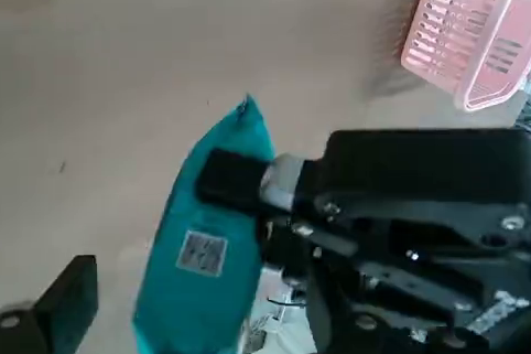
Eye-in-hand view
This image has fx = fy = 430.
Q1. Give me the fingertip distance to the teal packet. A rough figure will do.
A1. approximately 9 millimeters

